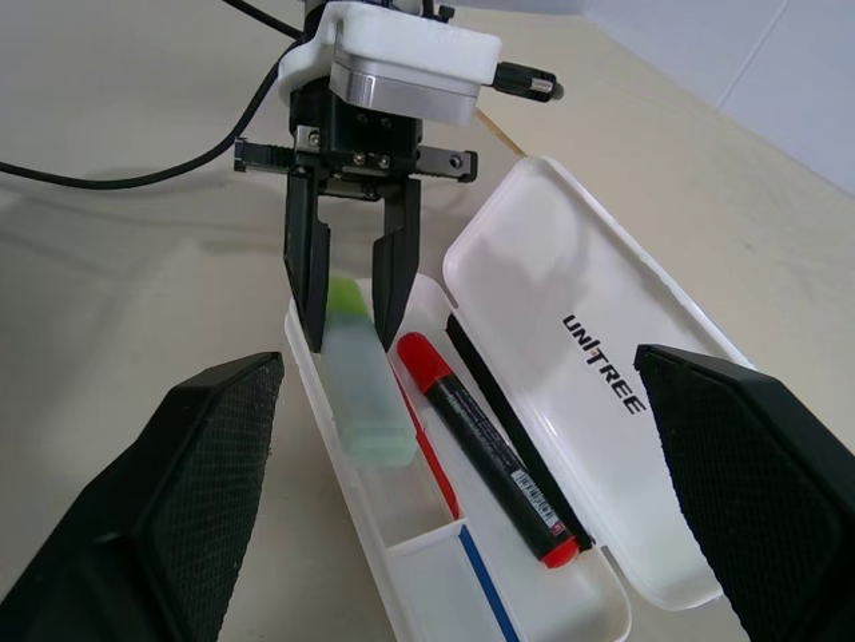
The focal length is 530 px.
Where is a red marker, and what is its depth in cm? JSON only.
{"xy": [553, 545], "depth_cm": 21.0}
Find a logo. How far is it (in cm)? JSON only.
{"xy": [595, 357], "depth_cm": 22.9}
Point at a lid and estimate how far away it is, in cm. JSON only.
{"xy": [559, 294], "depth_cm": 24.6}
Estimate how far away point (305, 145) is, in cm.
19.6
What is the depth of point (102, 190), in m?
0.305
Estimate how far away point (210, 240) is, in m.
0.299
